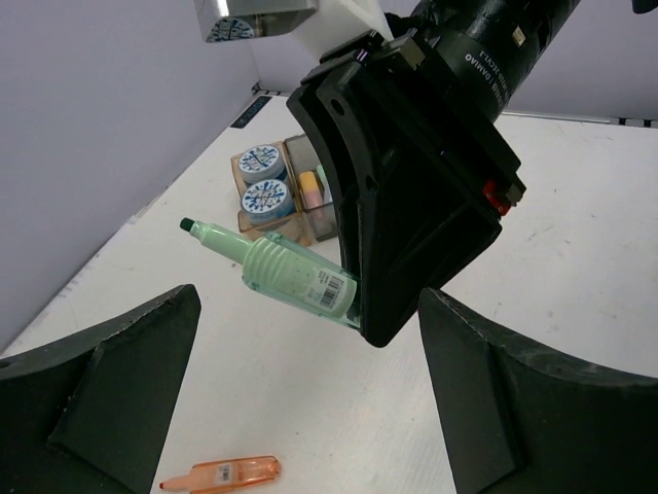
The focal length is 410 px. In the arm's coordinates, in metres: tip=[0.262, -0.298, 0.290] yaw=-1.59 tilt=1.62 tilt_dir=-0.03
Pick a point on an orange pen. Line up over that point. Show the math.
Orange pen: pixel (213, 478)
Going straight down, the gripper lands at: (382, 477)
Offset right in the image: about -0.153 m
Offset up in the image: about 0.002 m
Image right, in the arm's axes = (cos(yaw), sin(yaw)) = (cos(-1.59), sin(-1.59)) = (-0.019, -1.000)
Image up, in the arm's axes = (-sin(yaw), cos(yaw)) = (1.000, -0.019)
Move = offset right * image right + offset up * image up = -0.153 * (-0.019, -1.000) + 0.002 * (1.000, -0.019) = (0.005, 0.153) m
Target = tip + move = (0.262, -0.298) + (0.005, 0.153) = (0.267, -0.145) m
Length of the move = sqrt(0.005^2 + 0.153^2) = 0.153 m
Lined up already (within 0.02 m)? 0.153 >= 0.02, so no
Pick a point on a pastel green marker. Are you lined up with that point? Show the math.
Pastel green marker: pixel (282, 270)
Going straight down, the gripper lands at: (382, 477)
Offset right in the image: about -0.013 m
Offset up in the image: about 0.020 m
Image right, in the arm's axes = (cos(yaw), sin(yaw)) = (cos(-1.59), sin(-1.59)) = (-0.019, -1.000)
Image up, in the arm's axes = (-sin(yaw), cos(yaw)) = (1.000, -0.019)
Move = offset right * image right + offset up * image up = -0.013 * (-0.019, -1.000) + 0.020 * (1.000, -0.019) = (0.020, 0.013) m
Target = tip + move = (0.262, -0.298) + (0.020, 0.013) = (0.282, -0.285) m
Length of the move = sqrt(0.020^2 + 0.013^2) = 0.024 m
Lined up (within 0.02 m)? 0.024 >= 0.02, so no
